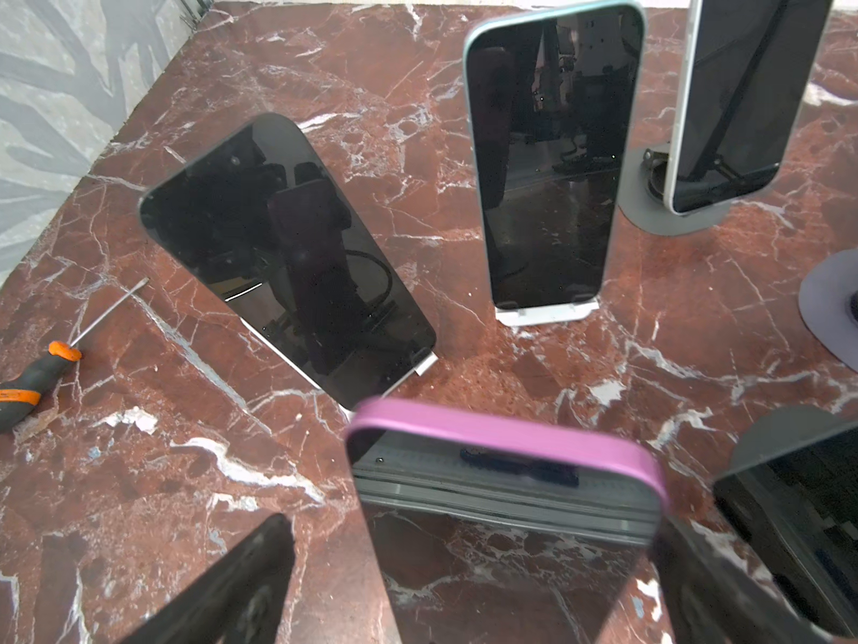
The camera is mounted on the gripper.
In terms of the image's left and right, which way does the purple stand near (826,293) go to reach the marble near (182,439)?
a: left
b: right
a
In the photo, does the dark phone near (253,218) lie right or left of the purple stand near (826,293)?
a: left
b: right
a
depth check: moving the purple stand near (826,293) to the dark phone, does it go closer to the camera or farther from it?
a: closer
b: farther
a
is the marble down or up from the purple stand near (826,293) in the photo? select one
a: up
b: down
b
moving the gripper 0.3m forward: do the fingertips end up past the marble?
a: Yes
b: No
a
